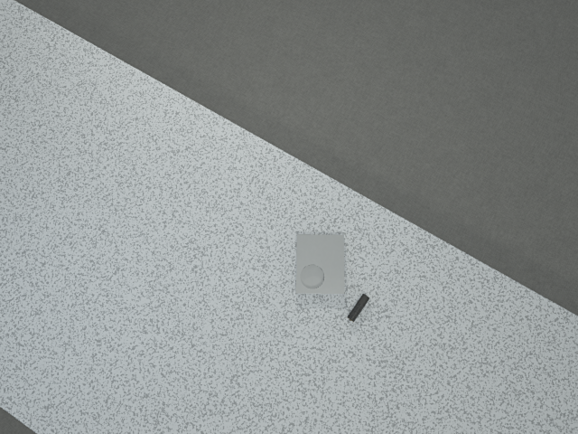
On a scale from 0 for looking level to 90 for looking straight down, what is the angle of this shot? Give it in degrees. 79
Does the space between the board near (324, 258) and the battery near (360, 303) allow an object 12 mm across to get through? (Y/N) Y
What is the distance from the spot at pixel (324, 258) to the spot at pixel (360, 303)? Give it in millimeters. 98
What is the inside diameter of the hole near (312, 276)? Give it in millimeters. 42
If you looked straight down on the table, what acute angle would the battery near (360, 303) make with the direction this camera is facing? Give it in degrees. 40
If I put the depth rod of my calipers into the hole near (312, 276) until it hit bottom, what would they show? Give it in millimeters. 13
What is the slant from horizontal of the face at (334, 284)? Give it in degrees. 0
